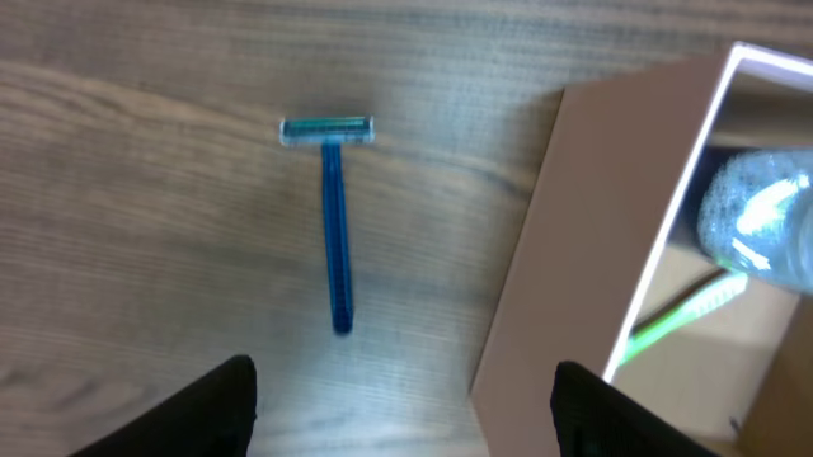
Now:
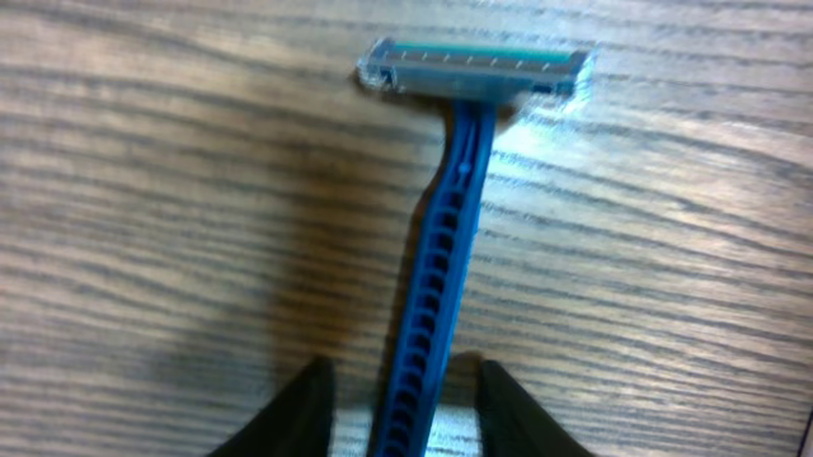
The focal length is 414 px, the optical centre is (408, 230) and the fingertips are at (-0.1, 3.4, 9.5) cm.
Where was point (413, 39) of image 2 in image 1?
[298, 117]
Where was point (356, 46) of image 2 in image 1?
[273, 119]
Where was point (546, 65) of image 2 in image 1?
[356, 128]
